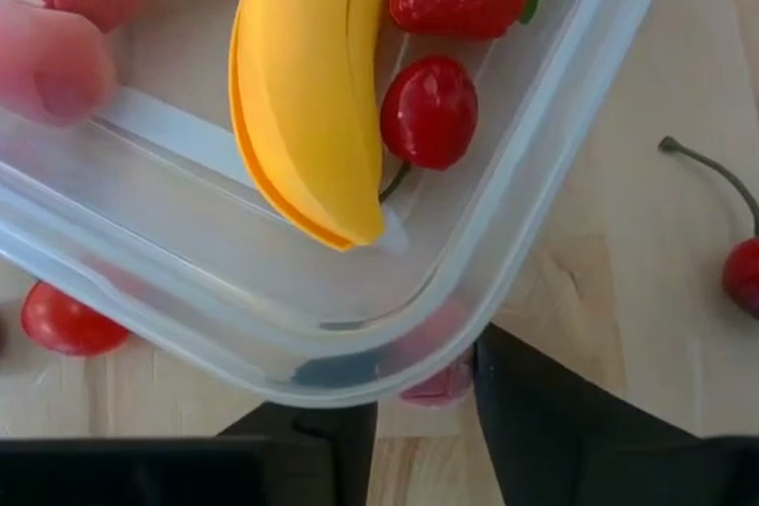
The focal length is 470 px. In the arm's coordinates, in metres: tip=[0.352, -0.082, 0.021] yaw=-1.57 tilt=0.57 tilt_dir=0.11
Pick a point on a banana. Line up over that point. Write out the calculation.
Banana: at (306, 34)
Going straight down, the gripper lands at: (425, 343)
Offset right in the picture ≈ -0.025 m
Offset up in the picture ≈ 0.065 m
Picture right, in the arm's axes = (cos(yaw), sin(yaw)) = (cos(-1.57), sin(-1.57)) = (0.001, -1.000)
Picture up, in the arm's axes = (-sin(yaw), cos(yaw)) = (1.000, 0.001)
Move = offset right · picture right + offset up · picture up = -0.025 · (0.001, -1.000) + 0.065 · (1.000, 0.001) = (0.065, 0.025) m
Goal = tip + move = (0.352, -0.082) + (0.065, 0.025) = (0.417, -0.057) m
Length of the move = √(0.065² + 0.025²) = 0.070 m
Already lined up (within 0.02 m)? 0.070 ≥ 0.02, so no
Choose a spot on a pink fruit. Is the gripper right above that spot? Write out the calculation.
Pink fruit: at (44, 70)
Going straight down, the gripper lands at: (425, 343)
Offset right in the picture ≈ -0.096 m
Offset up in the picture ≈ 0.068 m
Picture right, in the arm's axes = (cos(yaw), sin(yaw)) = (cos(-1.57), sin(-1.57)) = (0.001, -1.000)
Picture up, in the arm's axes = (-sin(yaw), cos(yaw)) = (1.000, 0.001)
Move = offset right · picture right + offset up · picture up = -0.096 · (0.001, -1.000) + 0.068 · (1.000, 0.001) = (0.068, 0.096) m
Goal = tip + move = (0.352, -0.082) + (0.068, 0.096) = (0.420, 0.014) m
Length of the move = √(0.068² + 0.096²) = 0.118 m
Lined up (within 0.02 m)? 0.118 ≥ 0.02, so no
